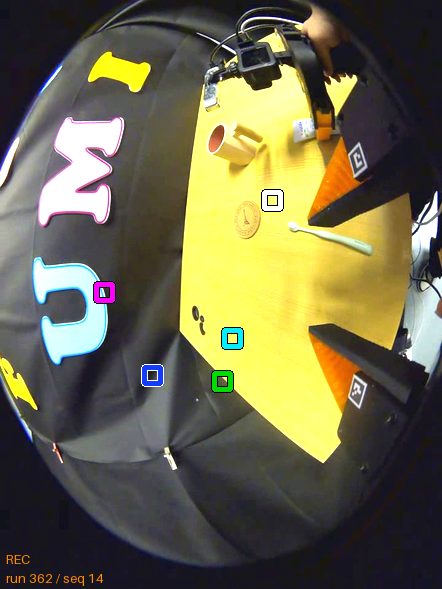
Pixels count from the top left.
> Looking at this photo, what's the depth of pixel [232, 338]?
50.3cm.
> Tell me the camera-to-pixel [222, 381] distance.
76.5cm.
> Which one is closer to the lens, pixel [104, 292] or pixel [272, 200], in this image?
Pixel [272, 200].
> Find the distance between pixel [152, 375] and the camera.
66.5cm.
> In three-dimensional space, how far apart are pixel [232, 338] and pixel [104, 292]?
45.8cm.
